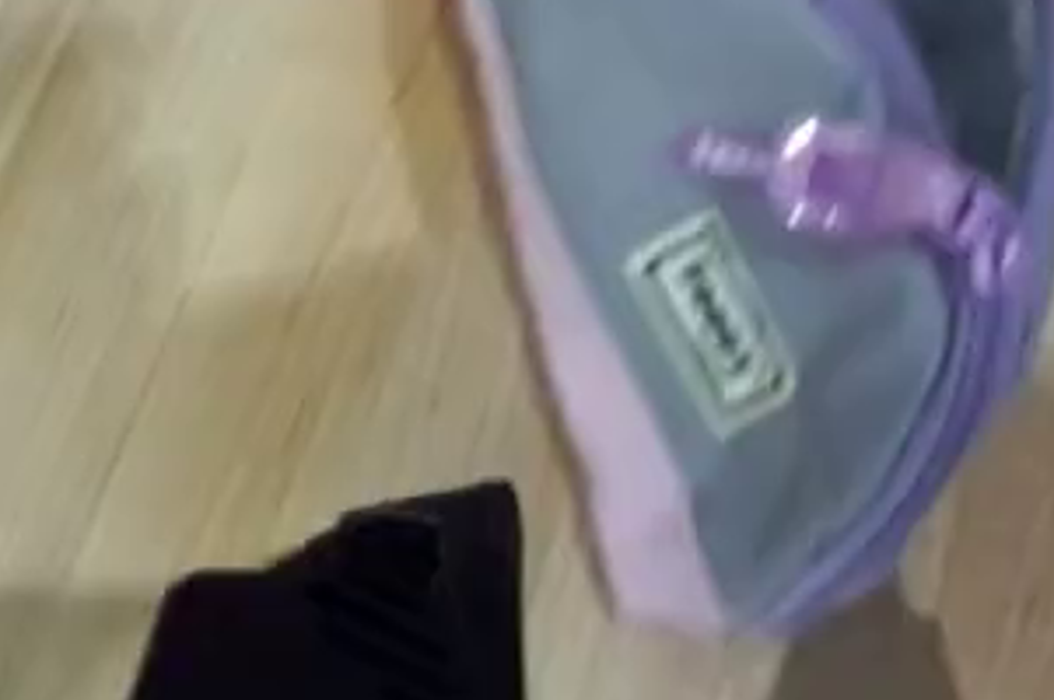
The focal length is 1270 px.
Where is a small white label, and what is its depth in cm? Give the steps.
Pixel: (705, 306)
Opposite edges: (667, 231), (761, 418)
Size in pixels = sqrt((761 - 667)**2 + (418 - 231)**2) = 209 px
Actual size ~ 4.1 cm
Distance = focal length * actual size / size in pixels = 1270 * 4.1 / 209 = 24.9 cm
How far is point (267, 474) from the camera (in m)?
0.27
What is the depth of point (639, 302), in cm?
25.5
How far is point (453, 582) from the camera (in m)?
0.17
